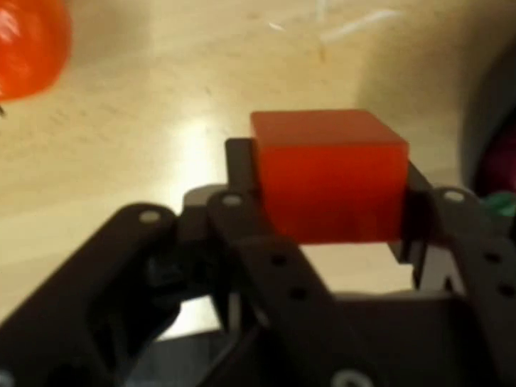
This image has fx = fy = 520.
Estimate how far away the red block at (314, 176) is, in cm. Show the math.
Physical span ~ 4.0 cm
Edges: (255, 178), (407, 174)
Span in the image = sqrt((407 - 255)**2 + (178 - 174)**2) = 152 px
Distance from the camera = focal length * physical span / span in the image = 520 * 4.0 / 152 = 13.7 cm
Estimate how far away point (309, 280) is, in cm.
9.0
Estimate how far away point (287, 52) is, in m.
0.285
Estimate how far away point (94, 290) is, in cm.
9.3
